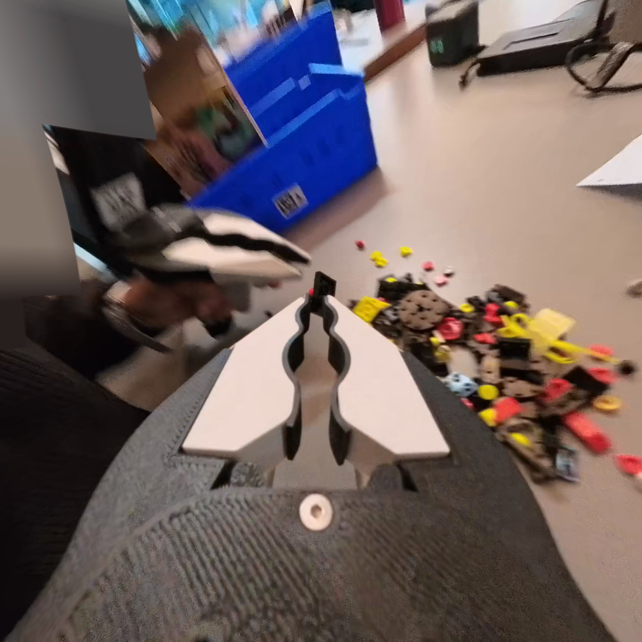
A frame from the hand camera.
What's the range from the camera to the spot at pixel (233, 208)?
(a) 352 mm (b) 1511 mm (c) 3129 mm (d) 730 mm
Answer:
a
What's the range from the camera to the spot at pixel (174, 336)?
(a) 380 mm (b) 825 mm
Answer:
a
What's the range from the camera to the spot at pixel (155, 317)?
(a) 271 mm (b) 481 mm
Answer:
a
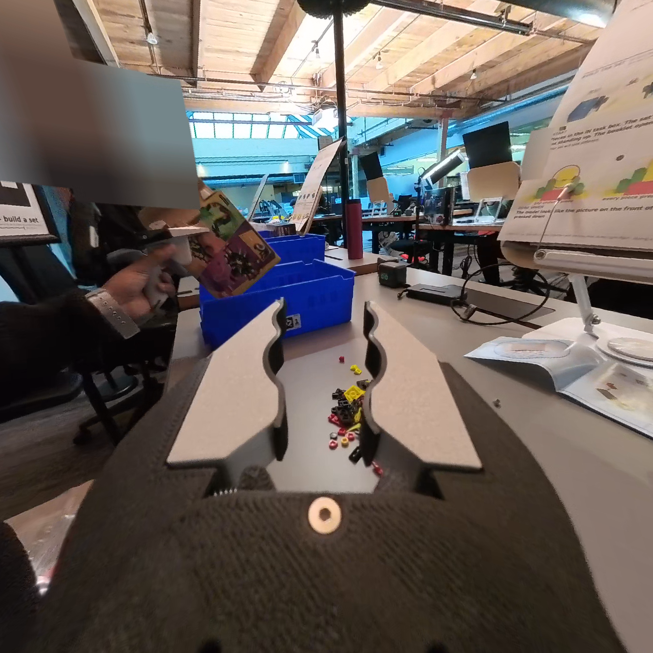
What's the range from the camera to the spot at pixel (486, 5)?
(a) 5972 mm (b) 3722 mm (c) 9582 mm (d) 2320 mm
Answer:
b
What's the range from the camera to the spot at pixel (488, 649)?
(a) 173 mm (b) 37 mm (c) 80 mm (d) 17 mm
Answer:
b
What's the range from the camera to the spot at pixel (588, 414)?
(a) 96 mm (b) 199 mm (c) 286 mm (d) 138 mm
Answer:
c
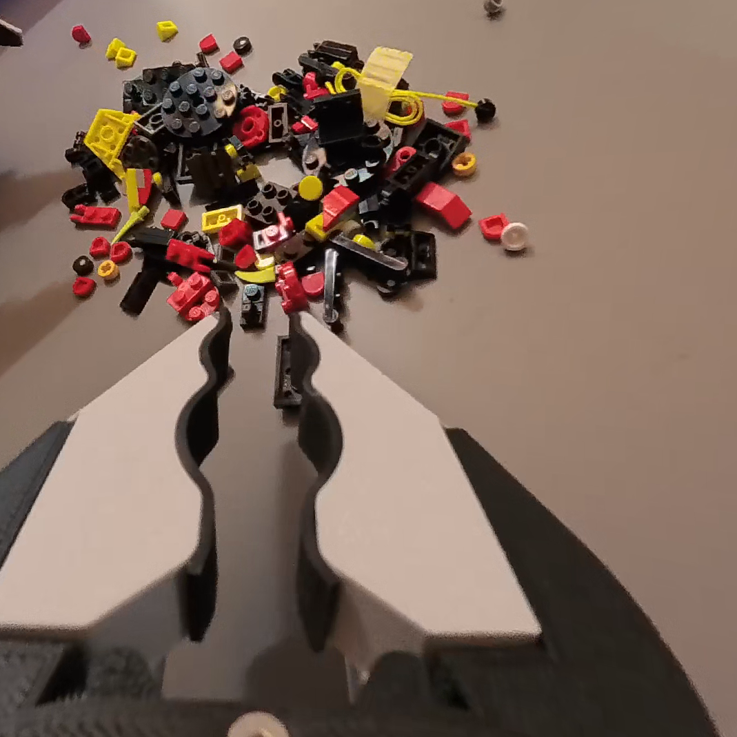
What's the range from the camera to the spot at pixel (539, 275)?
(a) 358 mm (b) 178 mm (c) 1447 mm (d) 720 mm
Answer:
b
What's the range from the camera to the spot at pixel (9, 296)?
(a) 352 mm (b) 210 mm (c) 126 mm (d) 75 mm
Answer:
b
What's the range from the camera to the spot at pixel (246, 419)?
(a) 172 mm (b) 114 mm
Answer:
a
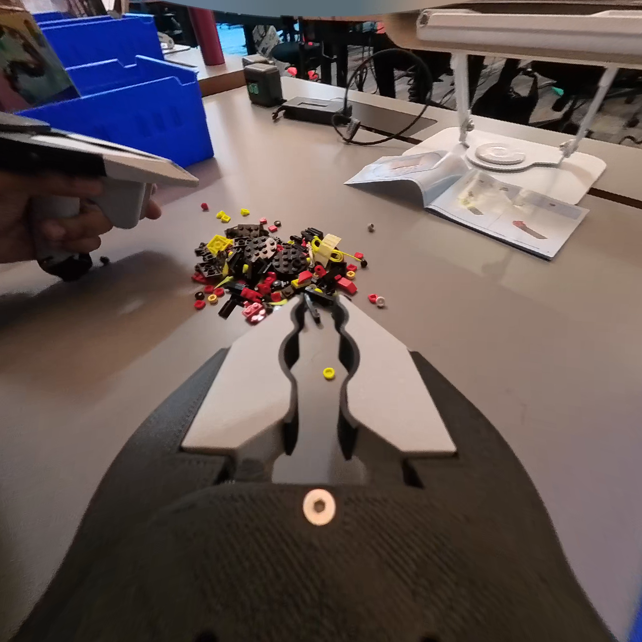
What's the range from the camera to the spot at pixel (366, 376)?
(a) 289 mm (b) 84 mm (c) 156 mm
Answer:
b
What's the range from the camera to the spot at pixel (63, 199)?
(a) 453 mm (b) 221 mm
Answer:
b
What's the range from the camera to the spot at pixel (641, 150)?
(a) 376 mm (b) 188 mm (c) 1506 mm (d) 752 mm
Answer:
a
